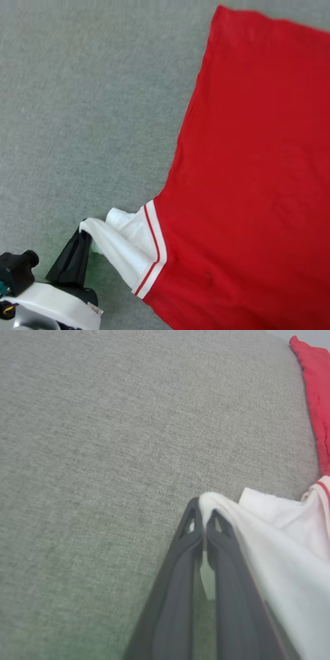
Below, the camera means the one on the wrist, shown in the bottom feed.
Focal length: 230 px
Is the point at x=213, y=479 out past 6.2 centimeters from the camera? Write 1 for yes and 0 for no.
1

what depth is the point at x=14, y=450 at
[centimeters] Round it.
13 centimeters

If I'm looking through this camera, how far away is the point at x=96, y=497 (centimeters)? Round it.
12 centimeters

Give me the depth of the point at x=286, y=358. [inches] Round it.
9 inches

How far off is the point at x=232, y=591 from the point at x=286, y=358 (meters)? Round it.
0.29 meters

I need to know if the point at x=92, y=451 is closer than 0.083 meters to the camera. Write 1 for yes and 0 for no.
0

